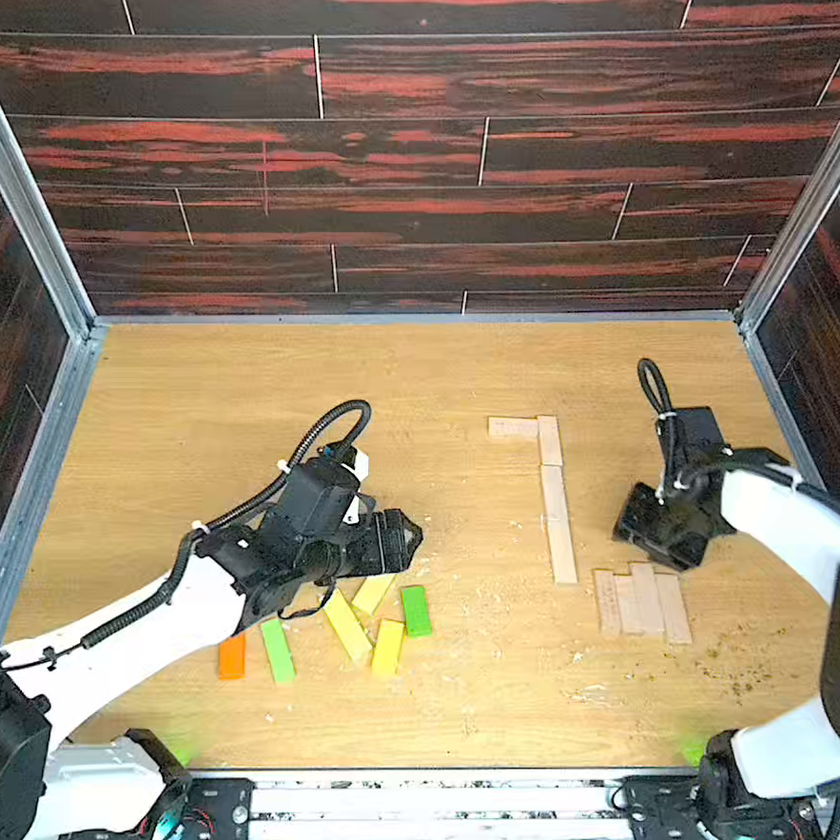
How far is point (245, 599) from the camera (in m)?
0.570
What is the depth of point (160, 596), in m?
0.520
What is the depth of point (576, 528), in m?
0.958
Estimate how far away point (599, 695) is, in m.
0.831
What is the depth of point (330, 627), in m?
0.876
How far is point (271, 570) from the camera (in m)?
0.598
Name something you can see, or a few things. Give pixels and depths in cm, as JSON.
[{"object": "natural wood block lying crosswise", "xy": [516, 427], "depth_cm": 106.7}, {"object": "natural wood block", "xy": [557, 509], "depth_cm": 98.1}, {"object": "small yellow block", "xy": [386, 654], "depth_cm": 85.1}, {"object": "short green block", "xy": [416, 597], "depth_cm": 90.0}]
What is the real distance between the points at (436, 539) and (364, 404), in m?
0.343
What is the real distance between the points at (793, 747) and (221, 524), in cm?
52.3
